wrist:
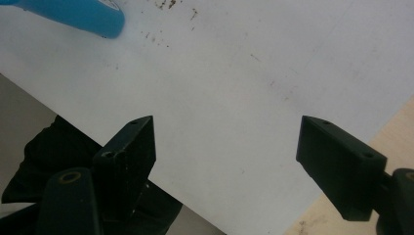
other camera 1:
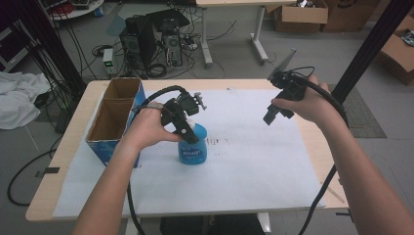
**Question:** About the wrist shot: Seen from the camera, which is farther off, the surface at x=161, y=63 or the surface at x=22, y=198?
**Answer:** I'd go with the surface at x=22, y=198.

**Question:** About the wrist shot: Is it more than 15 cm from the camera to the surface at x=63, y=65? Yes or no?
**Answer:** yes

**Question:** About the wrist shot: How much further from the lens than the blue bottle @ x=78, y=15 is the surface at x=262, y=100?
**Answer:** 6.3 cm behind.

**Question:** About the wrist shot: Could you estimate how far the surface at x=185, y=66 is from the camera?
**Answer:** I'd estimate 28.9 cm.

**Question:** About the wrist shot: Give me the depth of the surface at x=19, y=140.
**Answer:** It's about 123.4 cm away.

